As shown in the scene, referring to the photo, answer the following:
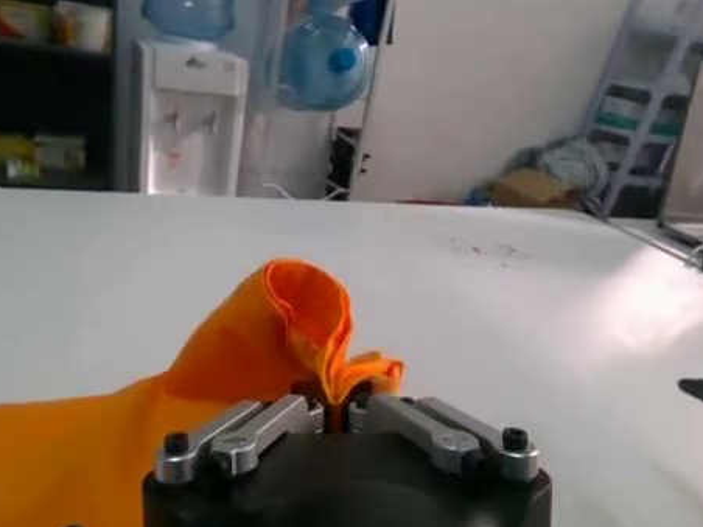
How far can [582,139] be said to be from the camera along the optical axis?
99.12 inches

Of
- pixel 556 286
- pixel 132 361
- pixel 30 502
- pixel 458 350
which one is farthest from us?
pixel 556 286

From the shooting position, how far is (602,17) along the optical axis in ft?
7.71

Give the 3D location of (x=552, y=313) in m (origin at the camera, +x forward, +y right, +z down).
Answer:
(0.524, 0.197, 0.049)

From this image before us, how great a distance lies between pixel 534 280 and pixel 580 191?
78.31 inches

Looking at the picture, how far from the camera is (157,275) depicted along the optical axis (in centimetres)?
42.9

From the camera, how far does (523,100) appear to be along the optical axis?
2384 millimetres

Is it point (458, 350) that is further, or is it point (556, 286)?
point (556, 286)

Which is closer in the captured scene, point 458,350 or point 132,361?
point 132,361

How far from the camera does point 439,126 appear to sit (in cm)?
226.7

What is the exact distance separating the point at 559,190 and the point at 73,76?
6.431 ft

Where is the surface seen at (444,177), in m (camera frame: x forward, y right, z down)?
(2.411, 0.420, -0.394)

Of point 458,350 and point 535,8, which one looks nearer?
point 458,350

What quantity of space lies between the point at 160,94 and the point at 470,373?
128.2cm

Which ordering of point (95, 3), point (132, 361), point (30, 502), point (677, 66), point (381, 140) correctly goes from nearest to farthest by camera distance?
point (30, 502) → point (132, 361) → point (95, 3) → point (381, 140) → point (677, 66)

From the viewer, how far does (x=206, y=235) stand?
0.52 m

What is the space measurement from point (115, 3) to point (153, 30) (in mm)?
202

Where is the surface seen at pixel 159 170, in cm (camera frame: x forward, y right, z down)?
(148.7, -57.9, -28.0)

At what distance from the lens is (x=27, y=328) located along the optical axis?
0.33 m

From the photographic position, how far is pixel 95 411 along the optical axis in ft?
0.83

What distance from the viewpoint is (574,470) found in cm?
32.7

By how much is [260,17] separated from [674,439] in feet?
5.13

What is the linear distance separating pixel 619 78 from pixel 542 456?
8.608ft
